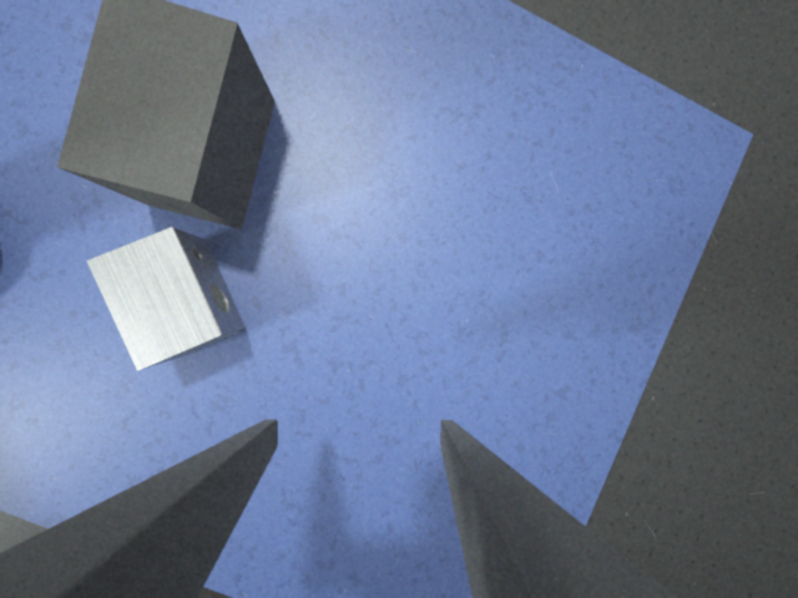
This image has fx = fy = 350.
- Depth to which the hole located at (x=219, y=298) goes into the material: 0.6 cm
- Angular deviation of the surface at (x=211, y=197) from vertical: 0 deg
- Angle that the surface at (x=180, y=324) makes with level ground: 0 deg
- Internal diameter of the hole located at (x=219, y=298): 1.8 cm
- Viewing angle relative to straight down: 5 deg
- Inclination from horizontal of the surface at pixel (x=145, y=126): 0 deg
